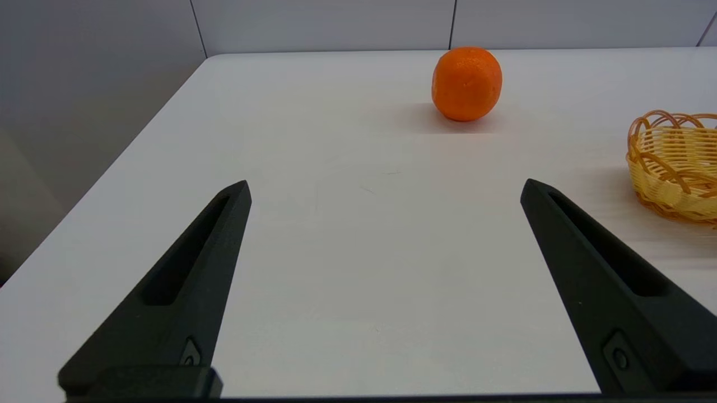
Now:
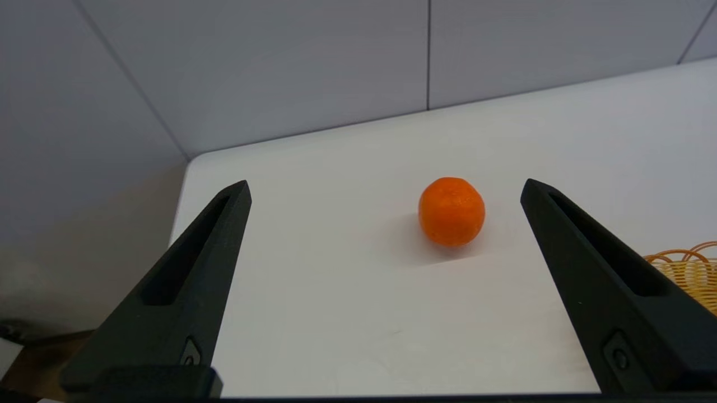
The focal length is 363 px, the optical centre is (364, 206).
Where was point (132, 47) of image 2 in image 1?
out of view
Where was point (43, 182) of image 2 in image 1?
[62, 54]
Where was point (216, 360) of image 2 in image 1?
[189, 174]
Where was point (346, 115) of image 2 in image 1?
[370, 38]
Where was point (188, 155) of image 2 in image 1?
[207, 53]
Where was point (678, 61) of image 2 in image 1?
[698, 43]
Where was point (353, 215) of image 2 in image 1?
[363, 99]
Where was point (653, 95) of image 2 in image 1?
[674, 60]
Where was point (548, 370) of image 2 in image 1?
hidden
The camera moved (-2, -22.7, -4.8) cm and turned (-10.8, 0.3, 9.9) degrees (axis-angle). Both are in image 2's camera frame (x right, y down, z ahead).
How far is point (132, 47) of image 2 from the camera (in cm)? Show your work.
Same point in image 1: out of view, so can't triangulate
Depth ≈ 44.5 cm
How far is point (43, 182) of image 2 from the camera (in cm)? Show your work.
Same point in image 1: (62, 54)
Lens distortion: small
Without the rotation = (62, 54) rotated by (10.8, -0.3, -9.9) degrees = (1, 28)
Shift in y = 28 - 182 = -154 px
Pixels from centre = 28 - 206 = -178 px
Depth = (focal length × move down - pixels from centre × move ahead) / shift = (363 × (-22.7) - (-178) × (-4.8)) / (-154) = (-8240.1 - 854.4) / (-154) = -9094.5 / (-154) = 59.1 cm
